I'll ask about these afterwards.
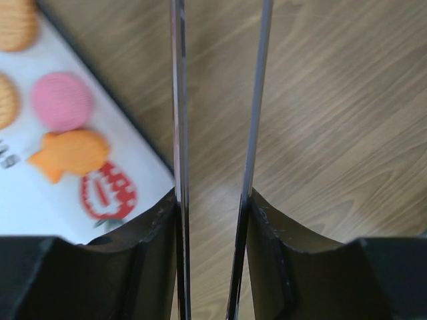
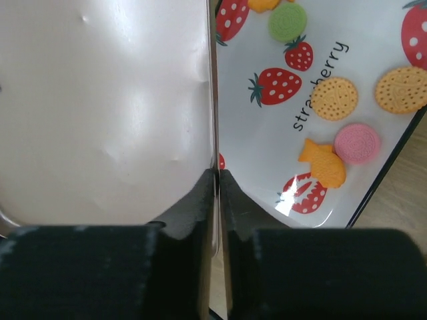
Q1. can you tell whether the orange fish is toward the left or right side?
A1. Right

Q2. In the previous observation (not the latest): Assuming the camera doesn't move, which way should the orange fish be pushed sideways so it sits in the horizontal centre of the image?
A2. Right

